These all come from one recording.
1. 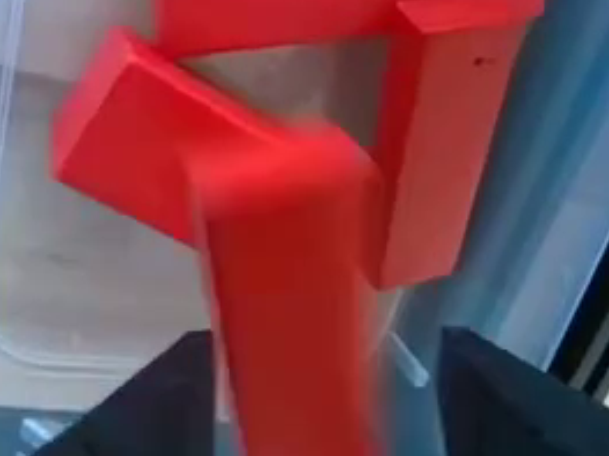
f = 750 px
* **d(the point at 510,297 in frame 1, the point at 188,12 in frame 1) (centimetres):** 11.5
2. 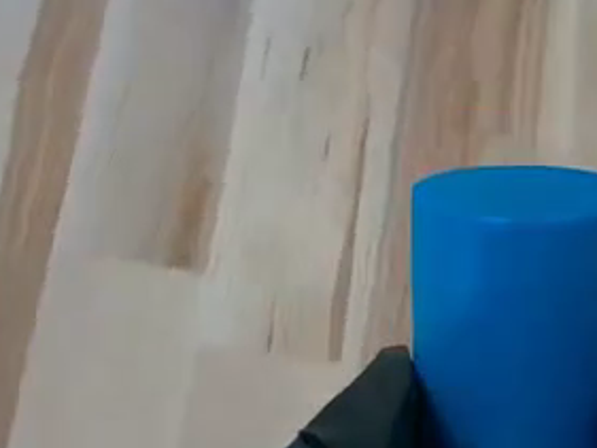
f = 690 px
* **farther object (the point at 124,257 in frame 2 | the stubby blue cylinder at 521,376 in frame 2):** point at 124,257 in frame 2
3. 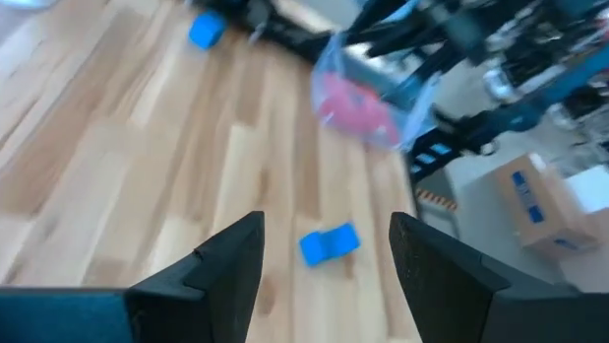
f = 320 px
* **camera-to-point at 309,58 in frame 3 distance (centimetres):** 55.4
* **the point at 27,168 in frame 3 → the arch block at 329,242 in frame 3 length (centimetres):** 28.1
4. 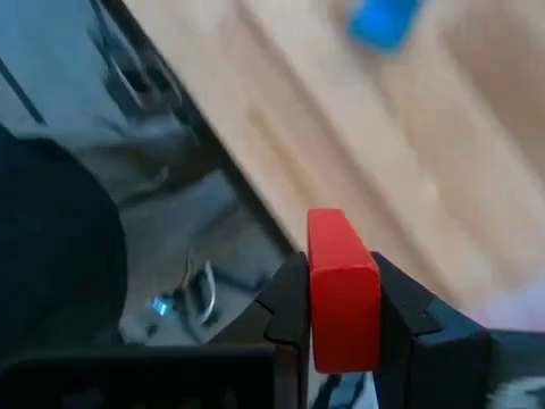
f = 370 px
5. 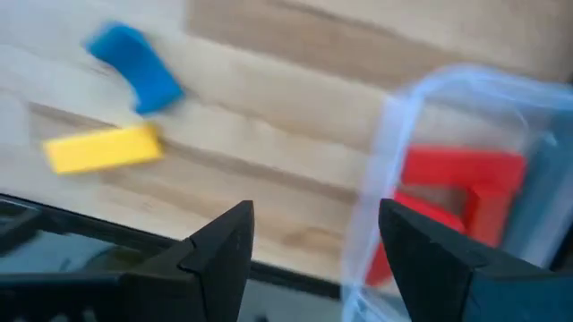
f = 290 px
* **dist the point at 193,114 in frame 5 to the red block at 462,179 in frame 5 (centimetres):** 22.3
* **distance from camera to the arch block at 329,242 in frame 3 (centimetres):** 35.6
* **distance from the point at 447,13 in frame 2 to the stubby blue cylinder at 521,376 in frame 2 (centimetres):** 21.5
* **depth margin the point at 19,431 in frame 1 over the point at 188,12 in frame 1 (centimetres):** 5.5
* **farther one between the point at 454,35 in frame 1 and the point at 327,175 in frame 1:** point at 454,35 in frame 1
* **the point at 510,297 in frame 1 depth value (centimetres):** 20.6
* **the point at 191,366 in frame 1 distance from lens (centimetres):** 9.0
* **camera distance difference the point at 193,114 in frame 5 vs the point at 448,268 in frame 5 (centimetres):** 17.7
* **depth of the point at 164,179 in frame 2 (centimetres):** 22.7
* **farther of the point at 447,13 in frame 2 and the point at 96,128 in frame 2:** point at 447,13 in frame 2
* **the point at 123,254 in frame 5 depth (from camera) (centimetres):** 27.7
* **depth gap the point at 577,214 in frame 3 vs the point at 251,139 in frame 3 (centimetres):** 233.1
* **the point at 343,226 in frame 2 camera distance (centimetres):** 23.7
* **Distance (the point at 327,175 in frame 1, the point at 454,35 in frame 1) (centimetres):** 5.2
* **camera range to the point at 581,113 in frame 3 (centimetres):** 424.6
